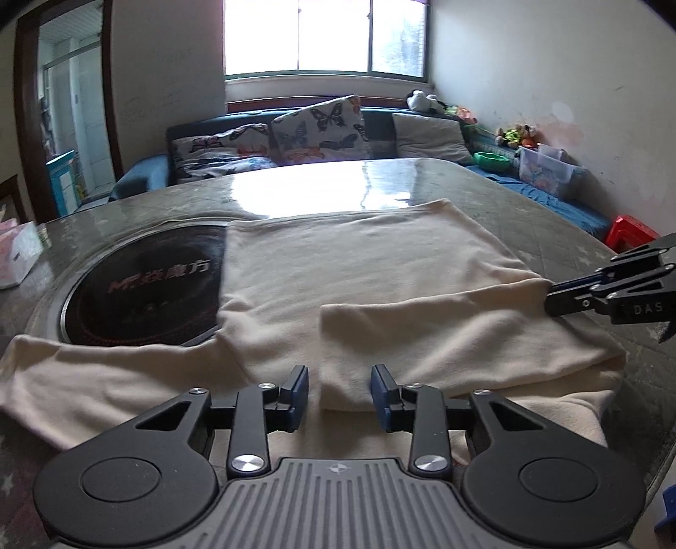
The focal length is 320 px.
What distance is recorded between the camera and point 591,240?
1.234 feet

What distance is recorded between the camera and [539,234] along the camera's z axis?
1.211ft

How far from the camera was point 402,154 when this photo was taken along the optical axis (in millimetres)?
2050

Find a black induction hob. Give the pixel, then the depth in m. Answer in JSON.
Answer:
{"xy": [144, 287], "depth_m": 0.261}

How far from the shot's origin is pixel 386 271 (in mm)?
267

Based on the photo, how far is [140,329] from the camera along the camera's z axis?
0.709ft

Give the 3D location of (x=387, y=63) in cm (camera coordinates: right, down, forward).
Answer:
(46.7, -232.4, 245.9)

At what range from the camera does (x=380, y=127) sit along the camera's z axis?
79.29 inches

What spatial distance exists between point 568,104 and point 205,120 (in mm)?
2436

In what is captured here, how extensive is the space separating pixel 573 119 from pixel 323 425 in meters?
2.411

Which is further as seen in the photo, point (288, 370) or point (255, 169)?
point (255, 169)

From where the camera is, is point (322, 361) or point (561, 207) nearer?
point (322, 361)

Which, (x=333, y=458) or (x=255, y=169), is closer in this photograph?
(x=333, y=458)

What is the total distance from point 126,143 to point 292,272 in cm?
210.3

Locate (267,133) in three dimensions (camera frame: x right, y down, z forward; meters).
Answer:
(-0.451, -1.022, 1.733)

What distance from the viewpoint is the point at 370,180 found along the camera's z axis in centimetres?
51.0

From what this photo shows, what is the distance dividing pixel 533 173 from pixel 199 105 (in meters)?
2.237

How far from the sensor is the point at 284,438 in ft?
0.464
